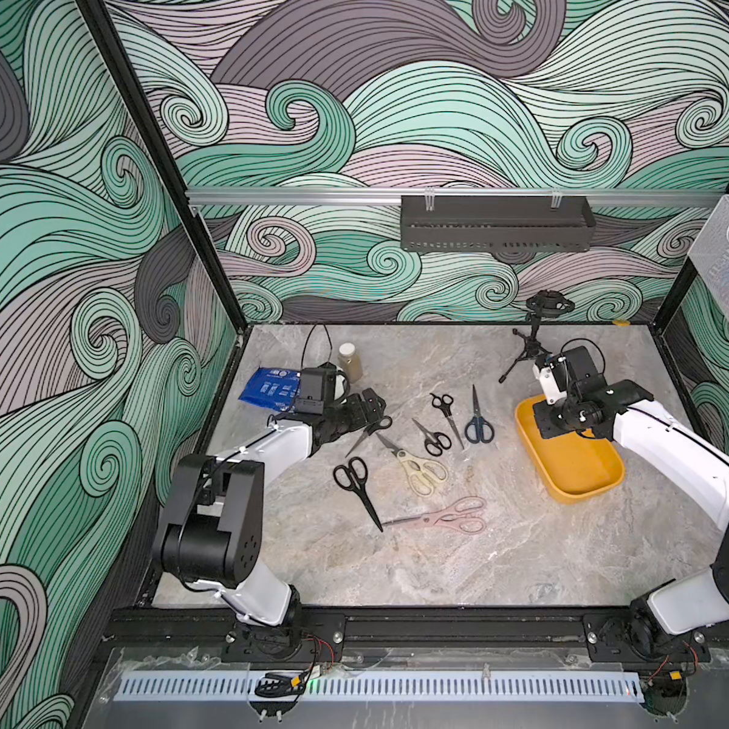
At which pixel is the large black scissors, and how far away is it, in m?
(353, 477), 0.940 m
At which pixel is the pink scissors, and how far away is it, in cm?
(458, 516), 88.5 cm
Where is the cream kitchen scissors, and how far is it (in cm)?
(421, 474), 93.8 cm
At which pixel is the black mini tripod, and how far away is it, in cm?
(547, 302), 88.6 cm
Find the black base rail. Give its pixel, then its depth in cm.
(184, 630), 76.0 cm
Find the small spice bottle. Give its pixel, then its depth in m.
(351, 362), 1.048 m
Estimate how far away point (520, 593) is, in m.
0.797
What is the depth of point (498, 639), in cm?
76.2
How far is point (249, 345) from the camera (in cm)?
119.2
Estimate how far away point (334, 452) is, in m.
0.983
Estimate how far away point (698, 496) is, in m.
0.498
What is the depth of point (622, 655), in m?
0.734
